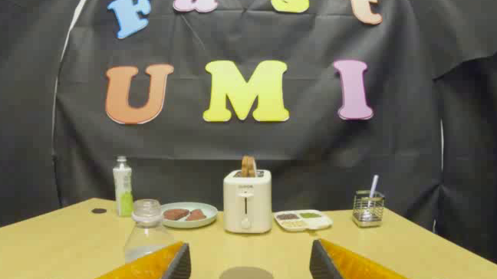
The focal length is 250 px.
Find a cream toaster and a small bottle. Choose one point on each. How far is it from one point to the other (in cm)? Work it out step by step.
Cream toaster: at (248, 201), depth ≈ 60.9 cm
Small bottle: at (122, 186), depth ≈ 66.5 cm
Gap across the image ≈ 38.6 cm
Depth gap = 66.5 - 60.9 = 5.6 cm
Total distance = sqrt(gap across the image^2 + depth gap^2) = sqrt(38.6^2 + 5.6^2) = 39.0 cm
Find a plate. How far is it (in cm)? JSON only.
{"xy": [189, 214], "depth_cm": 73.9}
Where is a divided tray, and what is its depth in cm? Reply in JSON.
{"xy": [302, 219], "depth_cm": 67.8}
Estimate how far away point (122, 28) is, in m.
0.96
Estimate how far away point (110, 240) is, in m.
0.47
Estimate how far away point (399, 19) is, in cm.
96.1
